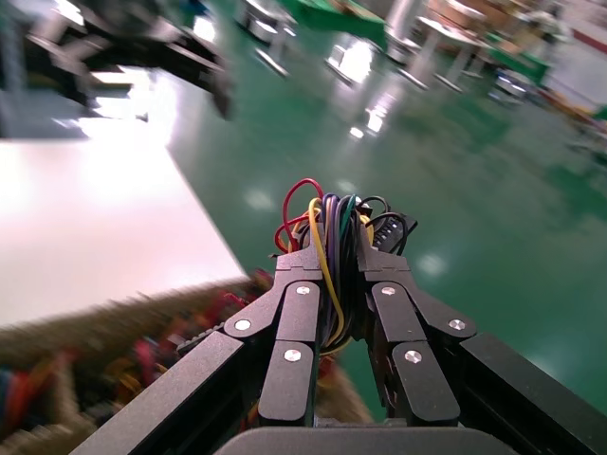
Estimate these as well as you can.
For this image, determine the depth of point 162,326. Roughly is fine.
47 cm
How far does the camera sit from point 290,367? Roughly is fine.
9 cm
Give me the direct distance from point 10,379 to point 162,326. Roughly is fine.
15 cm
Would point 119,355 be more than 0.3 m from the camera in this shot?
yes
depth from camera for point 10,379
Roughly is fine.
37 cm
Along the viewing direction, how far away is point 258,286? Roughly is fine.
50 cm
